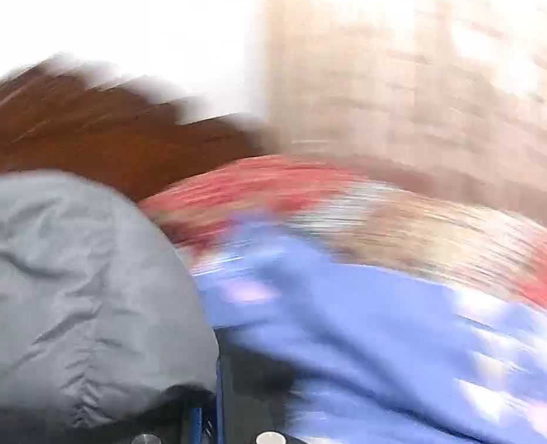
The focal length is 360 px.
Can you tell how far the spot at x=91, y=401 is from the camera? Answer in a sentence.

Its depth is about 6.8 centimeters.

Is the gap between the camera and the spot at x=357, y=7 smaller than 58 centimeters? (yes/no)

no

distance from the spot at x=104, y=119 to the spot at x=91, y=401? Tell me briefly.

Straight line: 93.7 centimeters.

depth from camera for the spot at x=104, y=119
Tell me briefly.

Estimated at 85.8 centimeters.

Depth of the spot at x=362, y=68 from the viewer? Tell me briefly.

About 117.2 centimeters from the camera.

